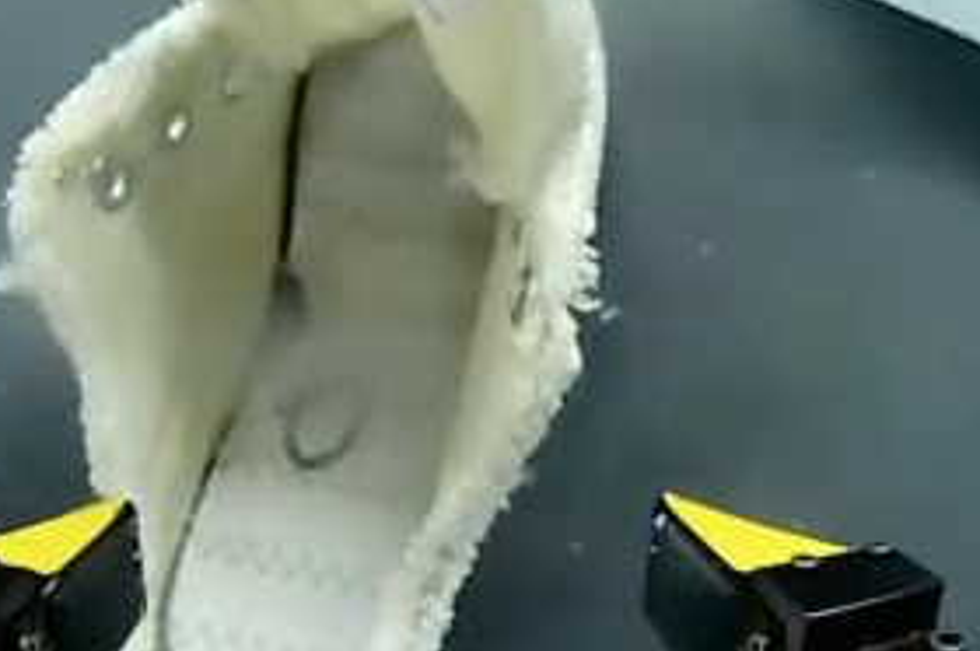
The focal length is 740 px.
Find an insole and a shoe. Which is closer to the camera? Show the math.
Insole: pixel (323, 470), depth ≈ 18.2 cm
Shoe: pixel (302, 225), depth ≈ 20.9 cm
Comparison: 18.2 < 20.9
Closer: insole
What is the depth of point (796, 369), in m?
0.206
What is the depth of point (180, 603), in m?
0.168
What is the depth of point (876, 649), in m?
0.063
